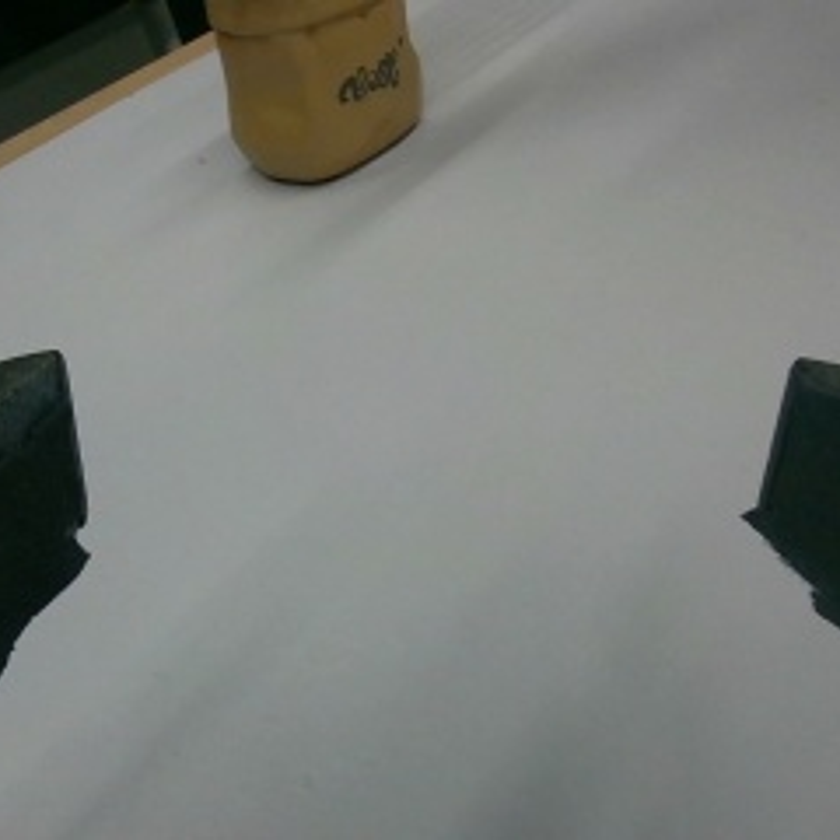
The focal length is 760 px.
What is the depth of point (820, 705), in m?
0.134
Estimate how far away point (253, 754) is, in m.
0.150
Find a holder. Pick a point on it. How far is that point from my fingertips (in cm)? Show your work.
Where the fingertips would meet: pixel (435, 433), depth ≈ 11.2 cm
Holder: pixel (320, 85), depth ≈ 28.7 cm
Forward = object depth - fingertip depth = 28.7 - 11.2 = 17.5 cm
Right of the fingertips ≈ -2.8 cm
Down from the fingertips ≈ -12.9 cm
Straight-line distance = √(forward² + right² + down²) = √(17.5² + (-2.8)² + (-12.9)²) = 21.9 cm
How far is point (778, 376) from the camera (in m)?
0.191
